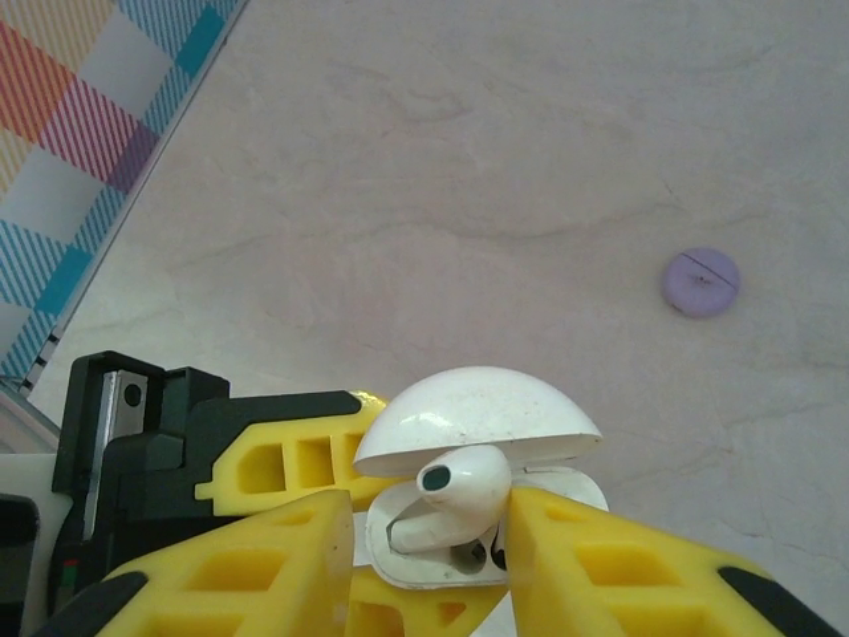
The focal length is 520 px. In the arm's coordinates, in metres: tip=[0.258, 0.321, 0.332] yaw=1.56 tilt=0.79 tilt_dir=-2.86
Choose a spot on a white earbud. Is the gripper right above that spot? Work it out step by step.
White earbud: pixel (449, 494)
Where the gripper would land: (432, 515)
Gap right in the picture ≈ 0.005 m
Gap up in the picture ≈ 0.003 m
Picture right, in the arm's axes = (cos(yaw), sin(yaw)) = (cos(1.56), sin(1.56)) = (0.011, 1.000)
Picture up, in the arm's axes = (-sin(yaw), cos(yaw)) = (-1.000, 0.011)
Move = gap right × picture right + gap up × picture up = 0.005 × (0.011, 1.000) + 0.003 × (-1.000, 0.011) = (-0.003, 0.005) m
New position = tip + move = (0.258, 0.321) + (-0.003, 0.005) = (0.255, 0.326) m
Length of the move = √((-0.003)² + 0.005²) = 0.006 m
Lined up (within 0.02 m)? 0.006 < 0.02, so yes
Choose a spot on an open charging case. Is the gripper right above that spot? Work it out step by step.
Open charging case: pixel (478, 414)
Where the gripper would land: (432, 515)
Gap right in the picture ≈ 0.010 m
Gap up in the picture ≈ 0.017 m
Picture right, in the arm's axes = (cos(yaw), sin(yaw)) = (cos(1.56), sin(1.56)) = (0.011, 1.000)
Picture up, in the arm's axes = (-sin(yaw), cos(yaw)) = (-1.000, 0.011)
Move = gap right × picture right + gap up × picture up = 0.010 × (0.011, 1.000) + 0.017 × (-1.000, 0.011) = (-0.017, 0.010) m
New position = tip + move = (0.258, 0.321) + (-0.017, 0.010) = (0.241, 0.331) m
Length of the move = √((-0.017)² + 0.010²) = 0.01972 m
Lined up (within 0.02 m)? 0.01972 < 0.02, so yes
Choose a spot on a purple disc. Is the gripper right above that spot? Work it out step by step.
Purple disc: pixel (702, 282)
Where the gripper would land: (432, 515)
Gap right in the picture ≈ 0.120 m
Gap up in the picture ≈ 0.134 m
Picture right, in the arm's axes = (cos(yaw), sin(yaw)) = (cos(1.56), sin(1.56)) = (0.011, 1.000)
Picture up, in the arm's axes = (-sin(yaw), cos(yaw)) = (-1.000, 0.011)
Move = gap right × picture right + gap up × picture up = 0.120 × (0.011, 1.000) + 0.134 × (-1.000, 0.011) = (-0.133, 0.121) m
New position = tip + move = (0.258, 0.321) + (-0.133, 0.121) = (0.125, 0.442) m
Length of the move = √((-0.133)² + 0.121²) = 0.180 m
Lined up (within 0.02 m)? 0.180 ≥ 0.02, so no
